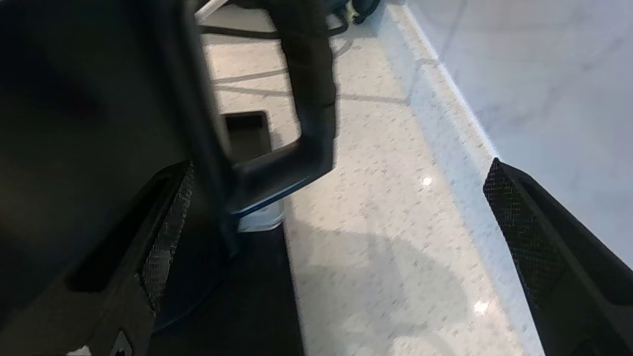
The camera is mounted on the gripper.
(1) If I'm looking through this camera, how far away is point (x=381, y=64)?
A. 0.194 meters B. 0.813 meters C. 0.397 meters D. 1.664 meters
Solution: C.
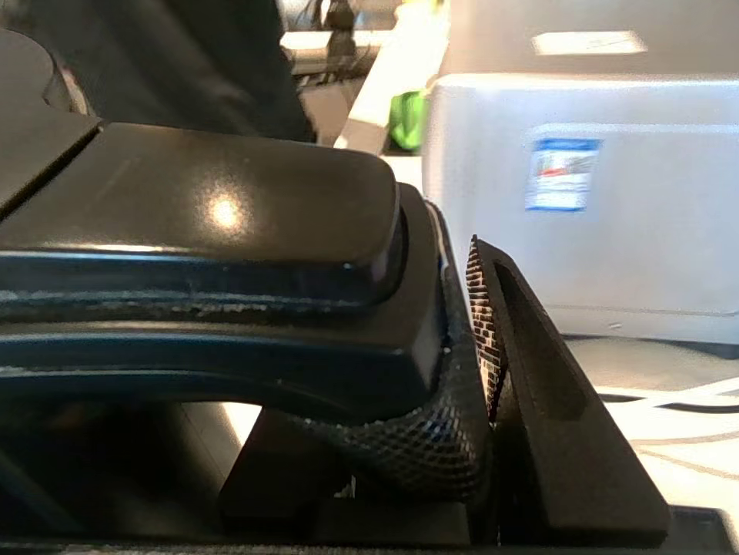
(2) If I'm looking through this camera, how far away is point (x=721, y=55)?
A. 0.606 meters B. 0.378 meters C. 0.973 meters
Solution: B.
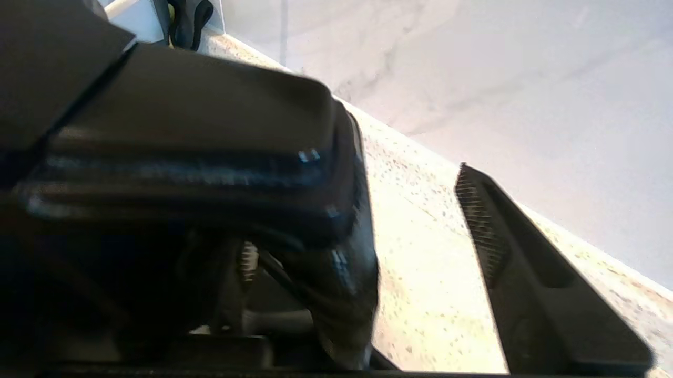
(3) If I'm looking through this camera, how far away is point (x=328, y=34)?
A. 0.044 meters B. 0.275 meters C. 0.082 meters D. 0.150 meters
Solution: B.
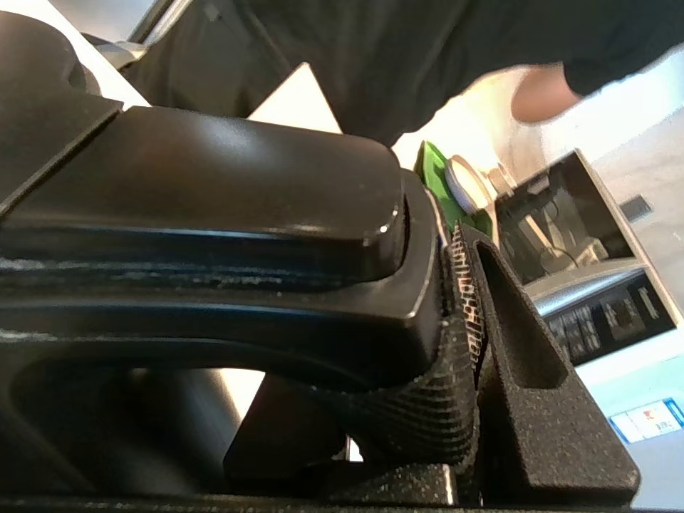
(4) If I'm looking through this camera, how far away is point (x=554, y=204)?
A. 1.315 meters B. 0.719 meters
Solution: B.
